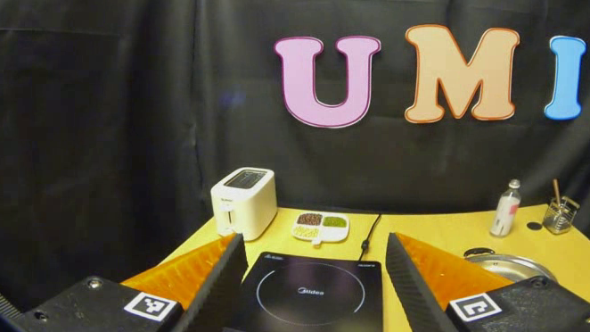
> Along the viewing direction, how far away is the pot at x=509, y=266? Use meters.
The camera is 0.439 m from the pot at x=509, y=266.
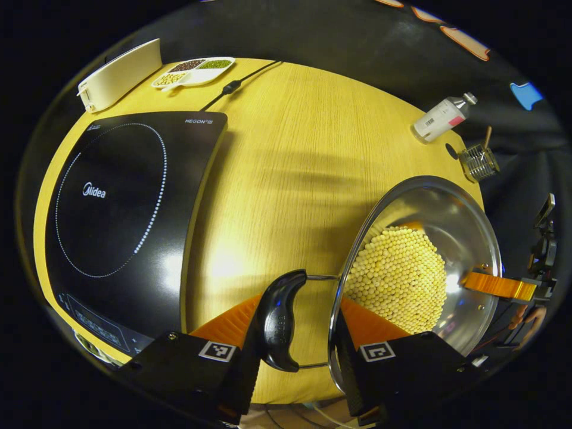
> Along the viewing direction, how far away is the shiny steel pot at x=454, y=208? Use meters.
The camera is 0.157 m from the shiny steel pot at x=454, y=208.
